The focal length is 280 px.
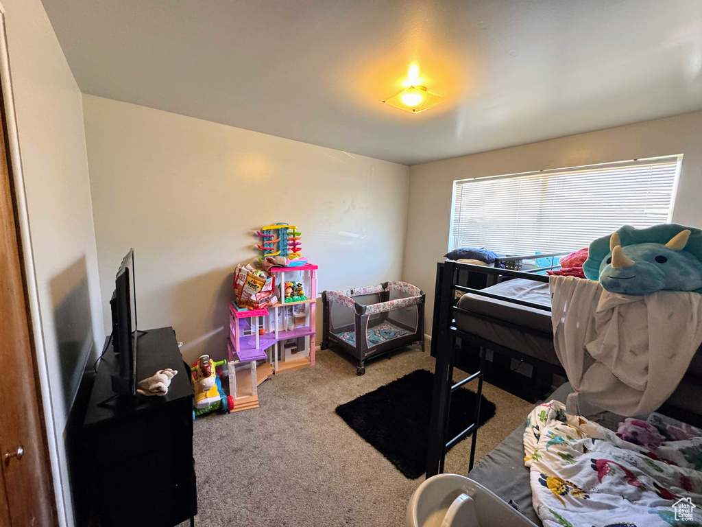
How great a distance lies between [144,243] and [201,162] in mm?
808

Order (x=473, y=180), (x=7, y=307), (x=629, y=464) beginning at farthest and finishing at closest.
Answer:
(x=473, y=180) → (x=629, y=464) → (x=7, y=307)

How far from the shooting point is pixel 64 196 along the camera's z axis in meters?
1.29

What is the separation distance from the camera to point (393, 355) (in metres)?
3.22

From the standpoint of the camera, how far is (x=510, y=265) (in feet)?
8.20

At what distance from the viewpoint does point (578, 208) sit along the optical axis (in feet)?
7.97

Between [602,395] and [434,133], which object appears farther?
[434,133]

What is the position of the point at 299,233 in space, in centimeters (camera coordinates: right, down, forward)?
(-52, -30, 281)

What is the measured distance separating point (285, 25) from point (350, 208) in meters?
2.18

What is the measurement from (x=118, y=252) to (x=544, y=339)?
9.10 ft

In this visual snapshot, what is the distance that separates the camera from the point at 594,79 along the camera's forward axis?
4.86 ft

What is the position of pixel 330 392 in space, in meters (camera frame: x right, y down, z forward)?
(-0.18, 1.15, 2.45)

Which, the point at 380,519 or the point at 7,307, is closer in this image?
the point at 7,307

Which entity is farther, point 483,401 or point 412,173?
point 412,173

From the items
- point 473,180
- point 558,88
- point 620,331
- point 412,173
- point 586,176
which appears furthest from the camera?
point 412,173

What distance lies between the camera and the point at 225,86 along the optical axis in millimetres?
1717

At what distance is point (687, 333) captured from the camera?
754 millimetres

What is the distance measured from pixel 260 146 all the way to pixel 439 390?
8.24 feet

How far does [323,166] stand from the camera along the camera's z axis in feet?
9.96

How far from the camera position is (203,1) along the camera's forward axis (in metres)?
1.05

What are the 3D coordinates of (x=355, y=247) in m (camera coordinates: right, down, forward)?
(0.06, -0.20, 3.43)

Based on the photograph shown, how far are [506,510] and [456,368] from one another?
7.54 ft

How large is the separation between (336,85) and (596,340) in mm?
1752
